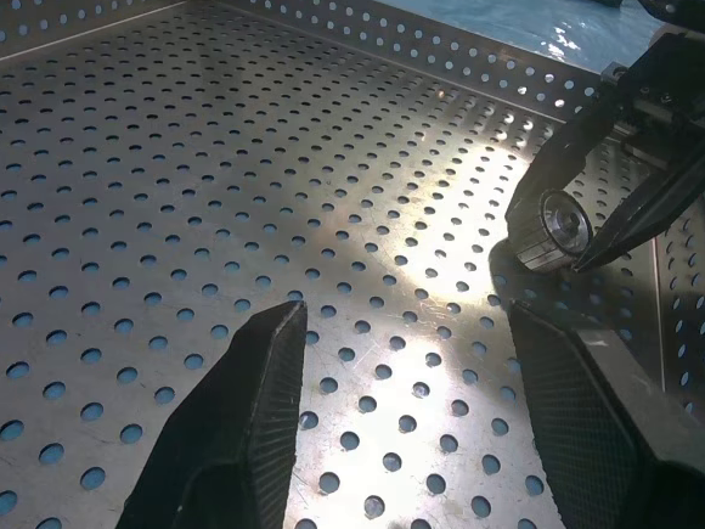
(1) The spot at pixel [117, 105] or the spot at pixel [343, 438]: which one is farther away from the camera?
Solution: the spot at pixel [117, 105]
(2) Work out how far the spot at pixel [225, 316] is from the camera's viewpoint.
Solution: approx. 179 millimeters
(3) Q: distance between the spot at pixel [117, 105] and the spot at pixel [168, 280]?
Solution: approx. 146 millimeters
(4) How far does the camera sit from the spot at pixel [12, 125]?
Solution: approx. 245 millimeters
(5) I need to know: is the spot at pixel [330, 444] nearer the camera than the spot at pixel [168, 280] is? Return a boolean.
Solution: true
